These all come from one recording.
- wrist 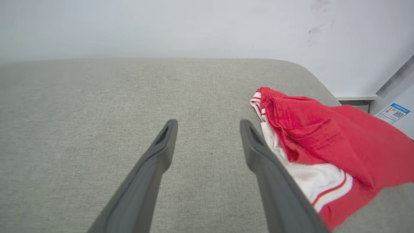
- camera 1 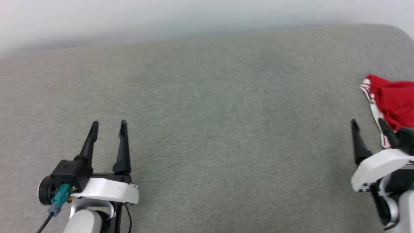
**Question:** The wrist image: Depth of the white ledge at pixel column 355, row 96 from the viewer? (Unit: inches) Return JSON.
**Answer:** {"value_in": 27.9}

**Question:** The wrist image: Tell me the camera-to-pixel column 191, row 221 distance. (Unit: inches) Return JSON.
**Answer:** {"value_in": 6.1}

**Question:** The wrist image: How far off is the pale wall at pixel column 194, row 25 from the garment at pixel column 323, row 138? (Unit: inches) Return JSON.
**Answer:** {"value_in": 17.3}

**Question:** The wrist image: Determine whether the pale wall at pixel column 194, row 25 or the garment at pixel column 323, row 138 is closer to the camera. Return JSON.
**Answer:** {"value": "garment"}

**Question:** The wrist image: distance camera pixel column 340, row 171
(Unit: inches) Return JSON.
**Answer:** {"value_in": 6.8}

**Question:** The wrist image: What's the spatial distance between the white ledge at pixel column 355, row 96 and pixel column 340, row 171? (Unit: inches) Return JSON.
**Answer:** {"value_in": 30.5}

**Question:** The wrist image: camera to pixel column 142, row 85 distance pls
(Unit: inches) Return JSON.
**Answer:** {"value_in": 11.4}

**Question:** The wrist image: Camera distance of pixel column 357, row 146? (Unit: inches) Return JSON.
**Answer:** {"value_in": 7.3}

